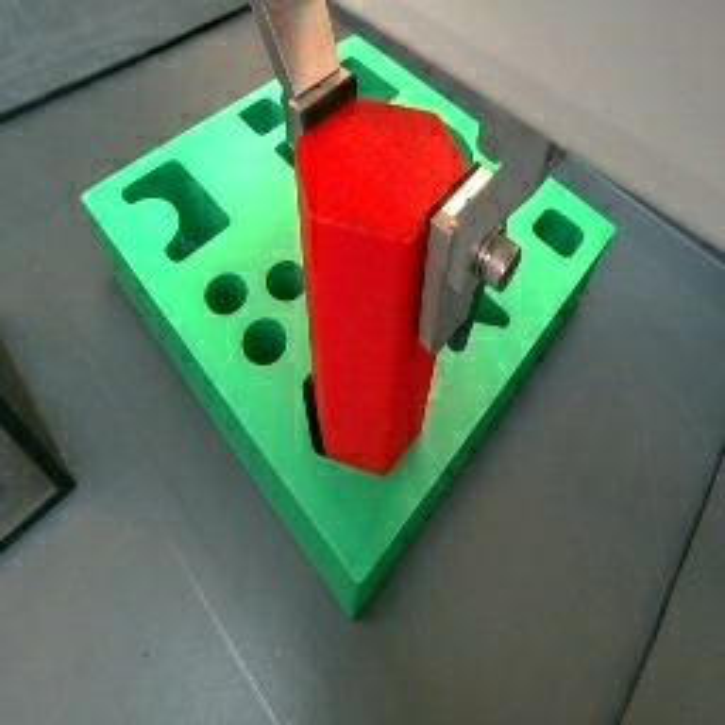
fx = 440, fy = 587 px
closest to cam between point (672, 477) and point (463, 587)?
Answer: point (463, 587)
Give me the depth of point (579, 349). Answer in mm. Leave out the unit.
Answer: 290
Could you check if point (202, 627) is closer to the camera than 110 millimetres?
Answer: no
What is the depth value of point (615, 205) (mm)? Leave out the unit.
Answer: 359
What depth does the camera see point (216, 494) at (mm)? Leave out the unit.
Answer: 231
